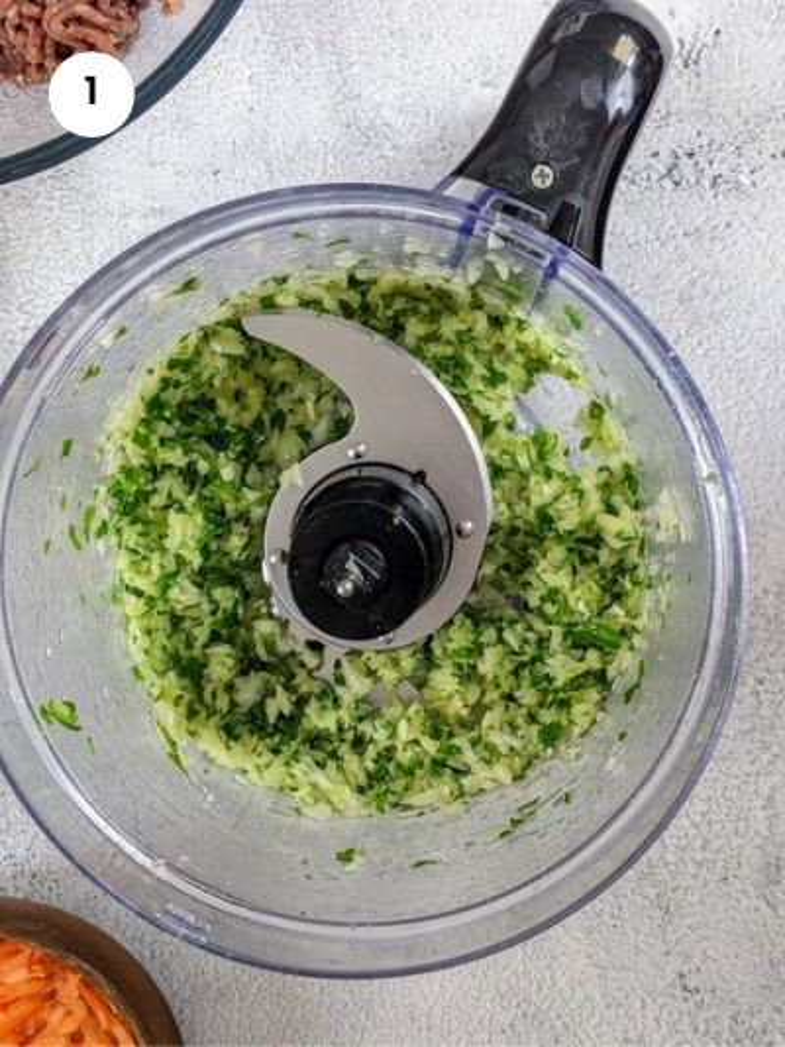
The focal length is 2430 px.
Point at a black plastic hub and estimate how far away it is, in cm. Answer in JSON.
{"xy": [367, 551], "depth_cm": 61.5}
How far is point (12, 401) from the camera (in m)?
0.620
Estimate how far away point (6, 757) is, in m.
0.632
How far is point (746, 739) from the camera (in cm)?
68.8
